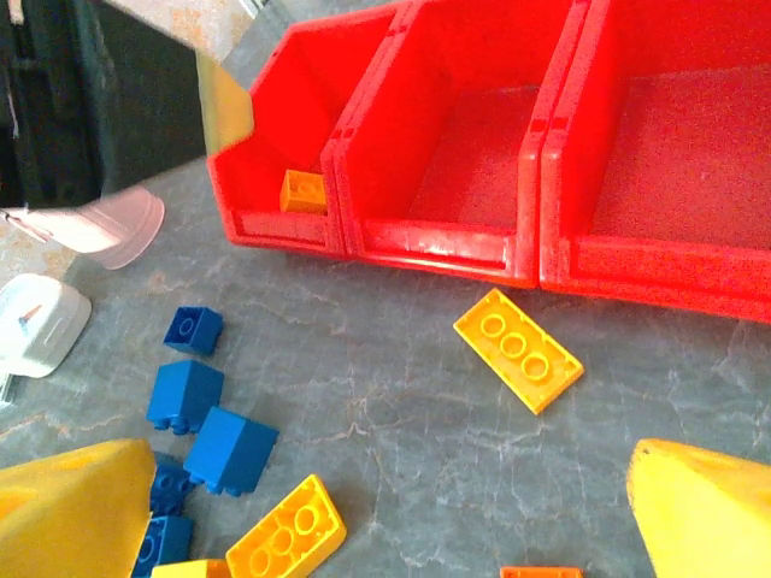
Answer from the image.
<question>At a constant speed, which of the yellow brick located at column 304, row 193 or the yellow lego located at column 525, row 358 would the camera reach later if heading straight for it?</question>
<answer>the yellow brick</answer>
<question>If a plate must go to the right of both the yellow lego located at column 525, row 358 and the yellow brick located at column 304, row 193 in the image, which one must it go beside, the yellow brick located at column 304, row 193 or the yellow lego located at column 525, row 358?</question>
<answer>the yellow lego</answer>
<question>Nudge the yellow brick located at column 304, row 193 a little rightward in the picture: are the yellow lego located at column 525, row 358 and the yellow brick located at column 304, row 193 then further apart or closer together?</question>
<answer>closer together</answer>
<question>If the rule is 'grab the yellow lego located at column 525, row 358 unless it is closer to the camera than the yellow brick located at column 304, row 193', should the yellow lego located at column 525, row 358 be grabbed?</question>
<answer>no</answer>
